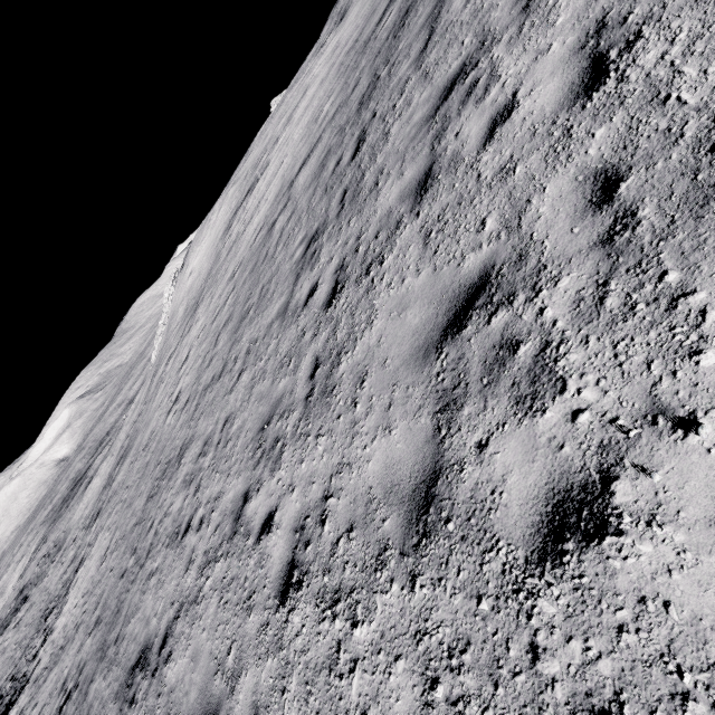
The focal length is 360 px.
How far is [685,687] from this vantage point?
149cm

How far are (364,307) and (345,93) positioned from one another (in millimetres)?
10656

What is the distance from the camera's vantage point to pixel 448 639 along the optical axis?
236 cm

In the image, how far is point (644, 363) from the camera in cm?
204

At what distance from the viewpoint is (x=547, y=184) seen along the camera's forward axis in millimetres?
3113

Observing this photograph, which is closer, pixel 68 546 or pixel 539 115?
pixel 539 115

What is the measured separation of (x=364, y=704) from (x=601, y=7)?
6.38 meters

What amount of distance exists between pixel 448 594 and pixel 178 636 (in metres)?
6.04

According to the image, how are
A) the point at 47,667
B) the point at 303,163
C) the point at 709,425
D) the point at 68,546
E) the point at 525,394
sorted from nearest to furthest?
the point at 709,425
the point at 525,394
the point at 303,163
the point at 47,667
the point at 68,546

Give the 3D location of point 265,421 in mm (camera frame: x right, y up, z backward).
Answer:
(-1673, -1166, -6488)

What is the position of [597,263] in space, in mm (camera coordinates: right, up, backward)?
(1667, 657, -2486)

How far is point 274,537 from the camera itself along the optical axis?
15.4 feet

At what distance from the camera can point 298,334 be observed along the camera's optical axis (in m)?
6.73

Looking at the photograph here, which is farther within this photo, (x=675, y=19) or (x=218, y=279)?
(x=218, y=279)

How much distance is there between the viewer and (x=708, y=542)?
159cm

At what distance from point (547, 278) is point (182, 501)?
960 cm

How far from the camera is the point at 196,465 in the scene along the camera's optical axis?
9266 millimetres

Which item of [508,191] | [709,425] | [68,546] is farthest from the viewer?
[68,546]

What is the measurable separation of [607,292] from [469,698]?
2658 millimetres

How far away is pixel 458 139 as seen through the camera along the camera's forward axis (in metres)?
4.63

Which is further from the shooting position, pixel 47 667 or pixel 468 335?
pixel 47 667

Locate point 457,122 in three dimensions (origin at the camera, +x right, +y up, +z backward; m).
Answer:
(1.35, 3.17, -4.82)

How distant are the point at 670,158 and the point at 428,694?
3.85 metres
